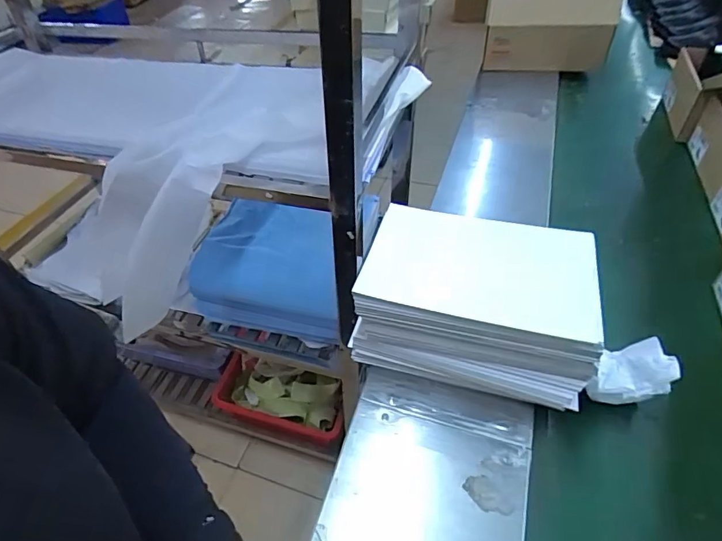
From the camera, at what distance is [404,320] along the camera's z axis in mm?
620

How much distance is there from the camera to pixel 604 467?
63.2cm

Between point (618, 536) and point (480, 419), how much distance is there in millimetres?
197

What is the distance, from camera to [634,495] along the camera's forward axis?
612mm

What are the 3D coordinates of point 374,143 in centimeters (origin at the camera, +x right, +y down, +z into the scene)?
(1.8, -18.9, 69.2)

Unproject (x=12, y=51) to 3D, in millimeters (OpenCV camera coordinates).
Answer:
(-876, -551, 1079)

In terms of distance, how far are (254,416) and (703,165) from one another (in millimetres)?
1243

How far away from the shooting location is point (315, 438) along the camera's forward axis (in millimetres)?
1190

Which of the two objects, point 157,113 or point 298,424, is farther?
point 298,424

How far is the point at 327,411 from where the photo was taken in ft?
3.993

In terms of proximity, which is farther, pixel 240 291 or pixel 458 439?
pixel 240 291

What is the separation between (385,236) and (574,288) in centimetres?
29.4

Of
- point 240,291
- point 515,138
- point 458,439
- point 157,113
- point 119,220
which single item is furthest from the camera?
point 515,138

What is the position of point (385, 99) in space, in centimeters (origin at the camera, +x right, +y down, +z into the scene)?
(3.8, -27.2, 73.7)

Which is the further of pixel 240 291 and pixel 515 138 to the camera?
pixel 515 138

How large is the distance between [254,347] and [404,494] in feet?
1.803

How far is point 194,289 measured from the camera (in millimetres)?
971

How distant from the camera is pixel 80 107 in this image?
1069mm

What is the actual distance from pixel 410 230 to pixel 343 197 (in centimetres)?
15.4

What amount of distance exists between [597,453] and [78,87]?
1305mm

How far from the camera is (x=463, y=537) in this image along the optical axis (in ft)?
1.788

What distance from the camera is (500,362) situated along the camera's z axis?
24.88 inches

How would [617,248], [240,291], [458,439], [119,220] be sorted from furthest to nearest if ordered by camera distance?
[617,248] → [240,291] → [119,220] → [458,439]
